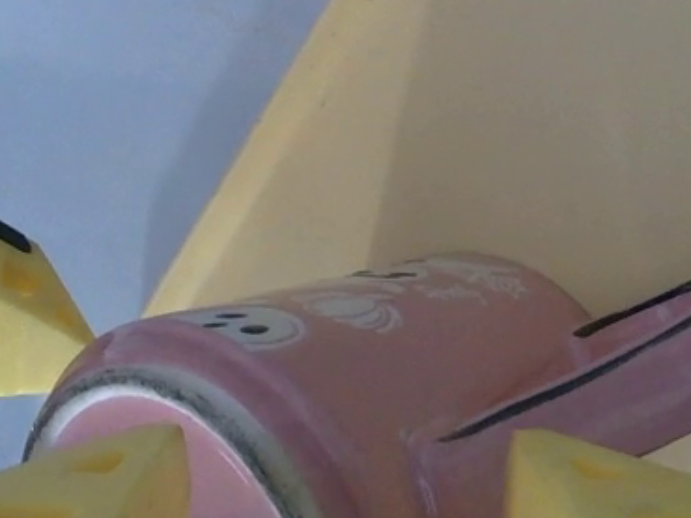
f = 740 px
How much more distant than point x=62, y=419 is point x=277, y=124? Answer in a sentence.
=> Point x=277, y=124 is farther by 11.2 cm.
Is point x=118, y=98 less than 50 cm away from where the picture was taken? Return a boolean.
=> True
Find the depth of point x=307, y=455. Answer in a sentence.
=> It's roughly 9.6 cm from the lens.
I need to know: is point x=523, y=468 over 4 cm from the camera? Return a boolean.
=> True
